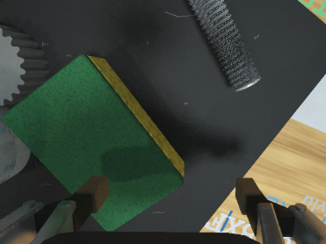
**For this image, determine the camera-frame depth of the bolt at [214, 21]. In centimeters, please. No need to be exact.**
13 cm

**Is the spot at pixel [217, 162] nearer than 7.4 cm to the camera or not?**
no

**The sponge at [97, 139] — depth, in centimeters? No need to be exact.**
14 cm

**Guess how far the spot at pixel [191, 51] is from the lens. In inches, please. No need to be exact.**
6 in

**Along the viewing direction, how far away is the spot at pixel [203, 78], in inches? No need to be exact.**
6 in

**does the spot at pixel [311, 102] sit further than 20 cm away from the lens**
no

